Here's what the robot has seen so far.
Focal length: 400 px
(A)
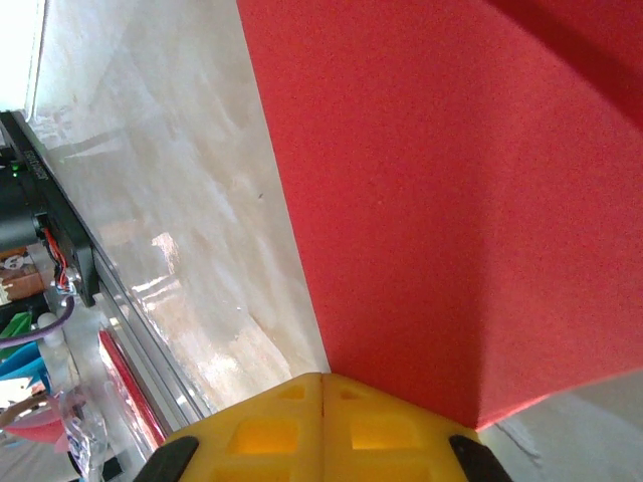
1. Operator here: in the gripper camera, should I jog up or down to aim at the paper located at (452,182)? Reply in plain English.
In the wrist camera image, pointing straight at the paper located at (452,182) requires the gripper to move up.
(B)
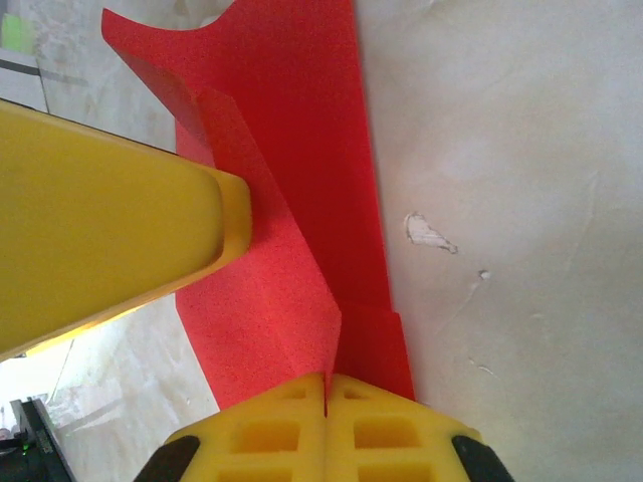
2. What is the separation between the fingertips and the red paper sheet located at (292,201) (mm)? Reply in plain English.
The distance from the fingertips to the red paper sheet located at (292,201) is 48 mm.
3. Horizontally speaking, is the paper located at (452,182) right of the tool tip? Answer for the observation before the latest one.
Yes
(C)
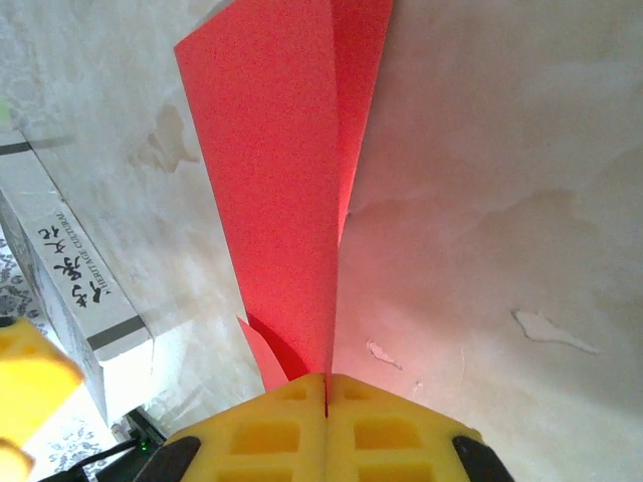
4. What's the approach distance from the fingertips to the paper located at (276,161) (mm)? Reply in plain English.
Looking down the gripper's axis, the fingertips are behind the paper located at (276,161) by 48 mm.
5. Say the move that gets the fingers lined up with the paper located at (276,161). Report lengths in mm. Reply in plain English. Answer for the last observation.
To face the paper located at (276,161) head-on, the hand should translate 14 mm left and 44 mm up.
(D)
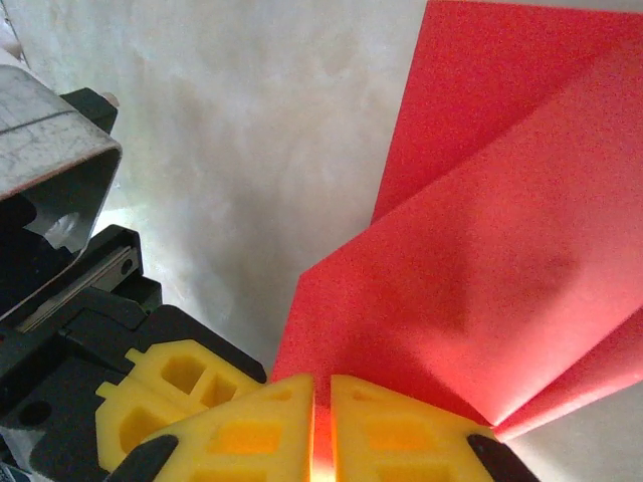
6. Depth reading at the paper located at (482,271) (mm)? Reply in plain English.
The paper located at (482,271) sits 71 mm from the camera.
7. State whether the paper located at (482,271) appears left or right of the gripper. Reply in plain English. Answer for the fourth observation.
Measured against the claw, the paper located at (482,271) lies right.
